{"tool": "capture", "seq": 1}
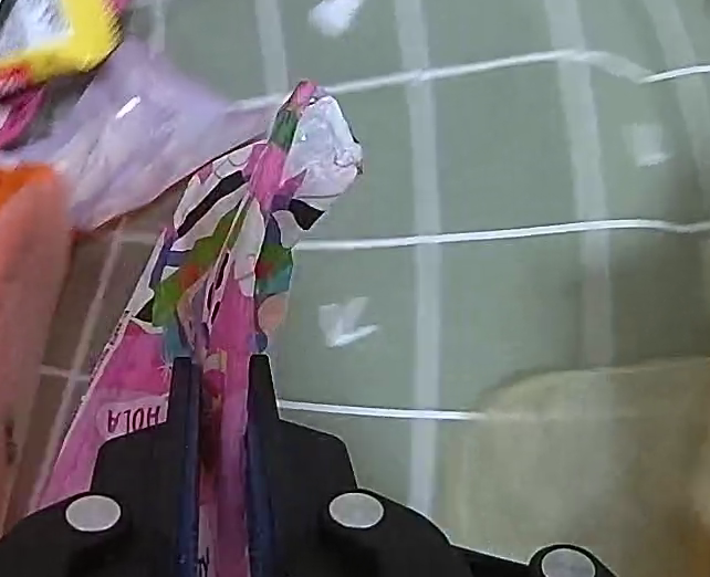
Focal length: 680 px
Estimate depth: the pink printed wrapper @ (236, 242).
About 12.2 cm.
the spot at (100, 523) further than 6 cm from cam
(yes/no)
Yes.
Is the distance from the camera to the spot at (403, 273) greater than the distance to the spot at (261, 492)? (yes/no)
Yes.
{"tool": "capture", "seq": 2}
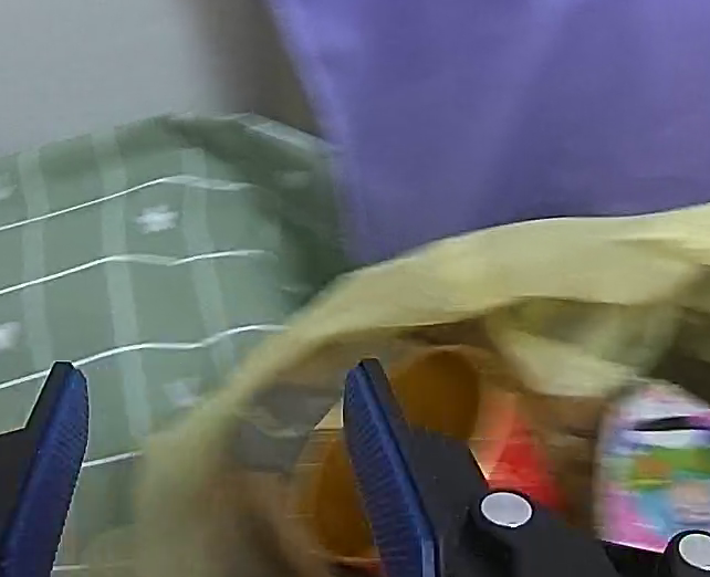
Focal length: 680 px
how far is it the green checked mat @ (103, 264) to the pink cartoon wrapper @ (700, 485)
About 28.4 cm.
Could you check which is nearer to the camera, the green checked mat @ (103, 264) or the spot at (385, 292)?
The spot at (385, 292).
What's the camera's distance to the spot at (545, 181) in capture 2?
About 28.9 cm.
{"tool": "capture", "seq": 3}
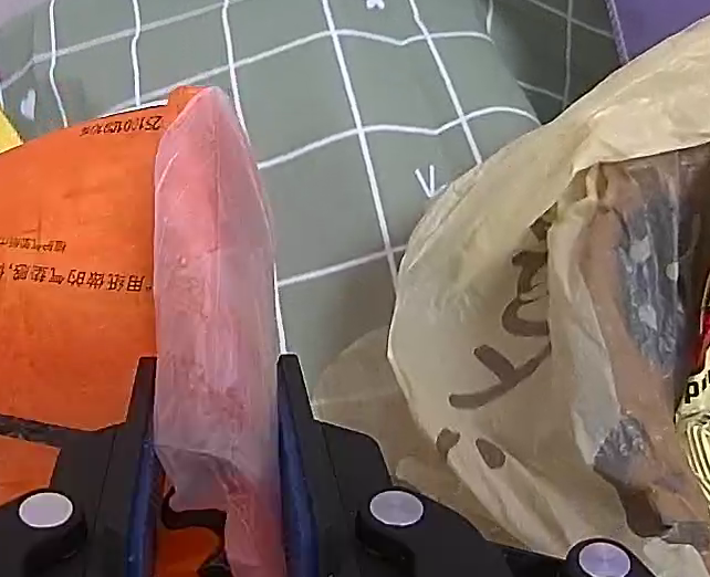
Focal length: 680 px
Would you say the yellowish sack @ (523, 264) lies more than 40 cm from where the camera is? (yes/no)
No.
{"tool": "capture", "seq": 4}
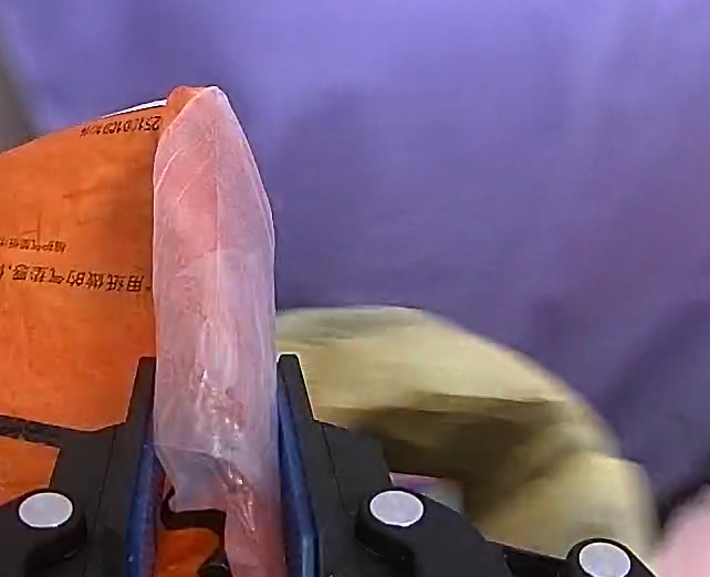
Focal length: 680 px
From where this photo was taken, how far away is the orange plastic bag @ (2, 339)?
About 13.0 cm.
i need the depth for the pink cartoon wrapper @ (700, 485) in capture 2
About 18.1 cm.
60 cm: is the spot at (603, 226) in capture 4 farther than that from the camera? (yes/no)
No.
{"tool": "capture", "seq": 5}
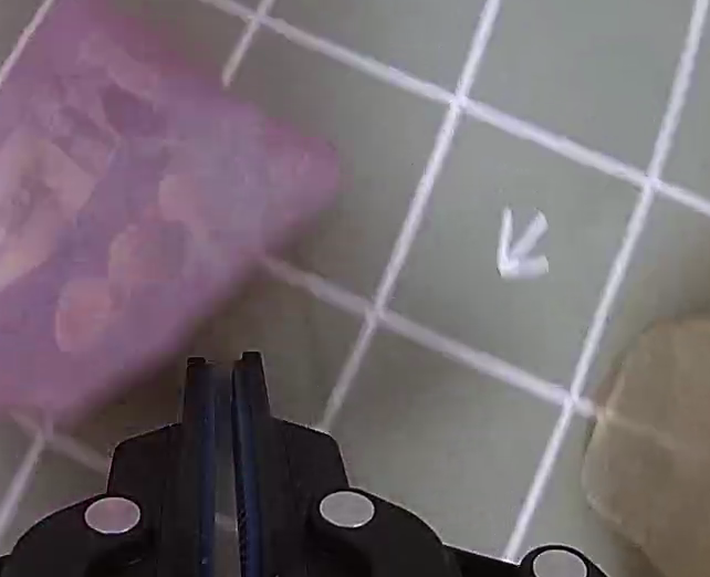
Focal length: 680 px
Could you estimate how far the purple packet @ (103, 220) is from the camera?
About 12.6 cm.
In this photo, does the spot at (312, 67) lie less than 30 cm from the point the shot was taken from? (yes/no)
Yes.
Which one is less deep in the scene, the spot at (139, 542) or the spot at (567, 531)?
The spot at (139, 542).
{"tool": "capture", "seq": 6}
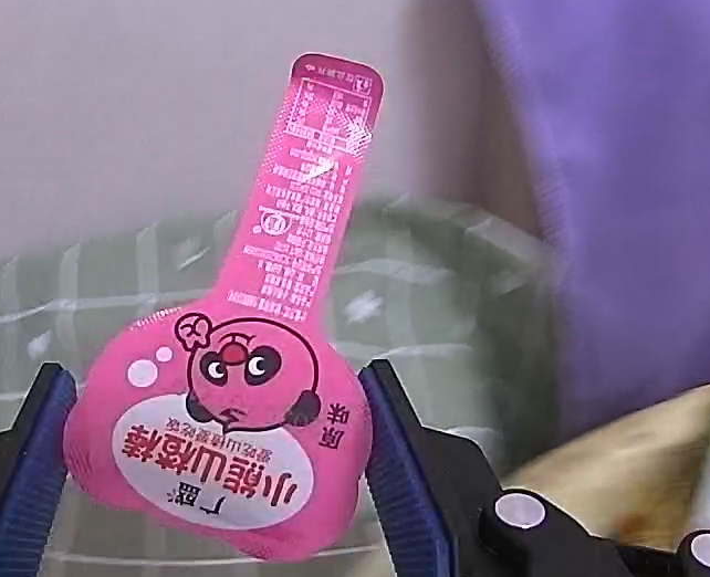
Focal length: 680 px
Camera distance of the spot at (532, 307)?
About 35.0 cm.
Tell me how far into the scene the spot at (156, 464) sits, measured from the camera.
About 10.9 cm.
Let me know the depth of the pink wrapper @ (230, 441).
About 11.1 cm.
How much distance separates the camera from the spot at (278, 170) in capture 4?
About 30.9 cm.
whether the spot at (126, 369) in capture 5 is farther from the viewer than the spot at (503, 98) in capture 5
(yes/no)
No.
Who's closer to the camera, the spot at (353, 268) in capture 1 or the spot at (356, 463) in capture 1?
The spot at (356, 463) in capture 1.
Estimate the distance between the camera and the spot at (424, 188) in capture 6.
About 39.2 cm.
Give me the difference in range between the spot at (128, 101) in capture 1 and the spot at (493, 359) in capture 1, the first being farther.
About 3.3 cm.
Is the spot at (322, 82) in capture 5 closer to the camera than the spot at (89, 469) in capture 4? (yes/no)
No.
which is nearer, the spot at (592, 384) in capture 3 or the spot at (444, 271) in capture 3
The spot at (592, 384) in capture 3.
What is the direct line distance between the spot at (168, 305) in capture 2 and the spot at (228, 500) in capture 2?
About 14.8 cm.
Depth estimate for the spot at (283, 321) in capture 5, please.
About 13.8 cm.
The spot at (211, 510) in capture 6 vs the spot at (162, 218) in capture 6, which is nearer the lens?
The spot at (211, 510) in capture 6.
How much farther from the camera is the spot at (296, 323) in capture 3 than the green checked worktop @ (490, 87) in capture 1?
6.6 cm.
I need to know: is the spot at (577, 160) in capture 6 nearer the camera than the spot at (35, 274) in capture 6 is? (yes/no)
Yes.
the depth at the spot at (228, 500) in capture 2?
About 19.9 cm.
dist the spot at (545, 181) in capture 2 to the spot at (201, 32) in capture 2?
About 20.4 cm.
